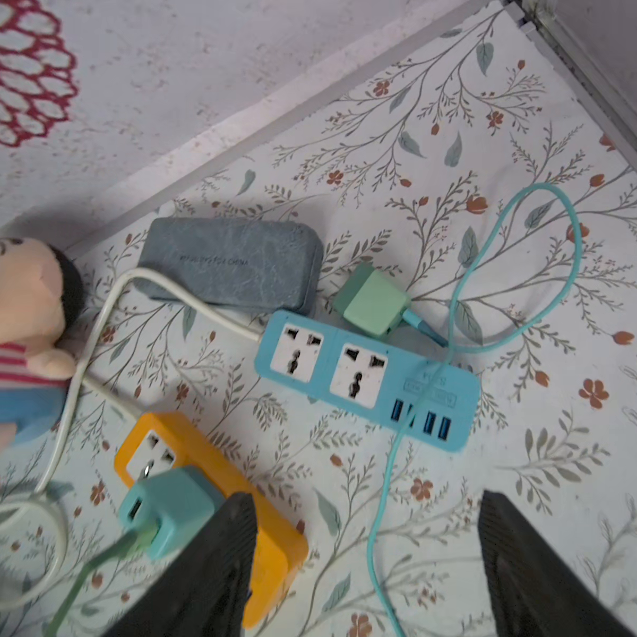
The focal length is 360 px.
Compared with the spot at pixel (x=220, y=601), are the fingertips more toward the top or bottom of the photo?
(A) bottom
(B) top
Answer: B
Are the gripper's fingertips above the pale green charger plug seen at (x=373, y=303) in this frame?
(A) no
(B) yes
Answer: A
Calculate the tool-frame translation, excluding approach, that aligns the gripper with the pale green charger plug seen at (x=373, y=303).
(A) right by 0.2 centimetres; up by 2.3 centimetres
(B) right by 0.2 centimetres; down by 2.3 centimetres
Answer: B
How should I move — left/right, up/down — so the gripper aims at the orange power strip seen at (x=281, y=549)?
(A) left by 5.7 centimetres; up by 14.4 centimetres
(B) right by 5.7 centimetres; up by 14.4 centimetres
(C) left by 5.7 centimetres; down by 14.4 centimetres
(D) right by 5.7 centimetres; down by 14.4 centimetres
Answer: C
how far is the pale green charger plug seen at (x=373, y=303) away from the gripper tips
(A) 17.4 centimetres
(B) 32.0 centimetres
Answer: A
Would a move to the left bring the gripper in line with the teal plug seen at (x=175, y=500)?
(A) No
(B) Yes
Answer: B
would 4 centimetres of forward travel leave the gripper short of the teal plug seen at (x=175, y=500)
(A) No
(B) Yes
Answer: B
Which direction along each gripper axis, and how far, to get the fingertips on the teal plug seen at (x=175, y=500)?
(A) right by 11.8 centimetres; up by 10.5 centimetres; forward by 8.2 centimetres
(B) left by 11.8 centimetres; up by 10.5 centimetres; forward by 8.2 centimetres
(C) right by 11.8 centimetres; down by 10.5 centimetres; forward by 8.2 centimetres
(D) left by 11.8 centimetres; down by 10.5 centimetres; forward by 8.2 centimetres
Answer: D
